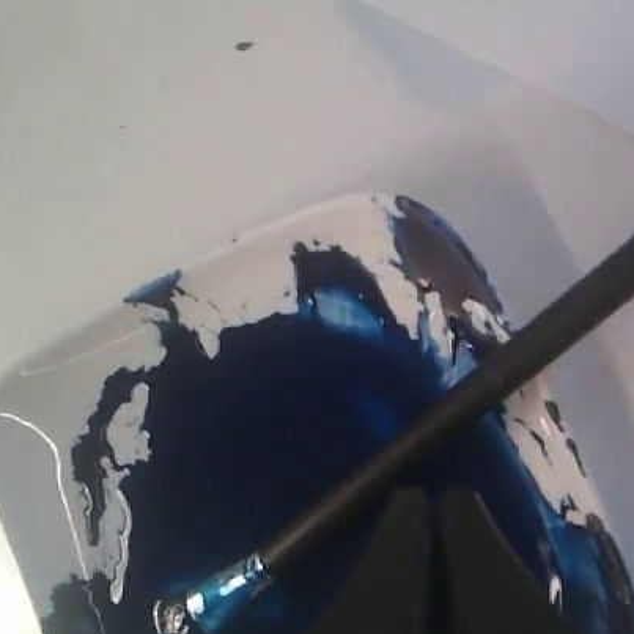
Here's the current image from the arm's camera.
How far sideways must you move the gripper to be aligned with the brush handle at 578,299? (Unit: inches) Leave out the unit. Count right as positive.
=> 1.4
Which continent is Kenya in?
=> Kenya is in Africa.
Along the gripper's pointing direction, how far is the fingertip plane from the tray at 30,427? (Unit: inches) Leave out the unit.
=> 7.0
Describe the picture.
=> A close view looks down on a white tray holding dark blue paint, with patchy paint on its sides and a black handle lying across it.
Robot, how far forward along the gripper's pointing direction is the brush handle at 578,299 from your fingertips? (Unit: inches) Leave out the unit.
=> 2.8
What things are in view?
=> A white tray with dark blue paint in it, a black rod with a shiny metal end, and a pale surface around them.
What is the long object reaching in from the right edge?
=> It is a black rod with a shiny metal end, probably the handle of a paint brush or roller.
